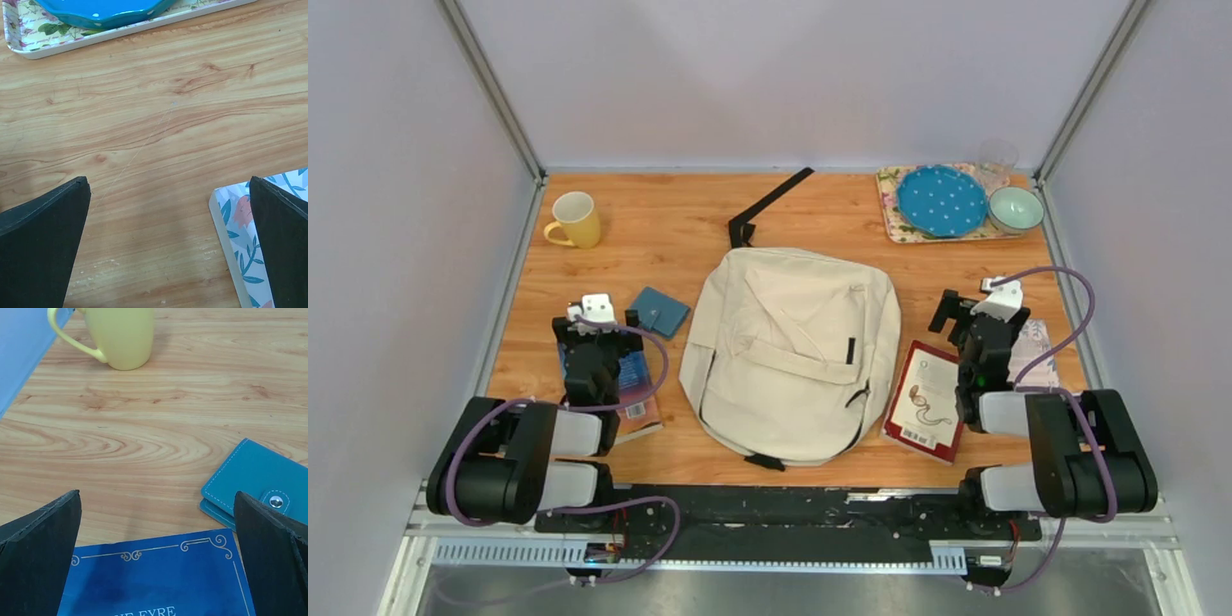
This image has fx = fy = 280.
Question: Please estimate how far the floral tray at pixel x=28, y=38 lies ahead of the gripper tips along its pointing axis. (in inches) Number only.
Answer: 8.1

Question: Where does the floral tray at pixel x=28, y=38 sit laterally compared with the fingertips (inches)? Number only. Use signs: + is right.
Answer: -5.9

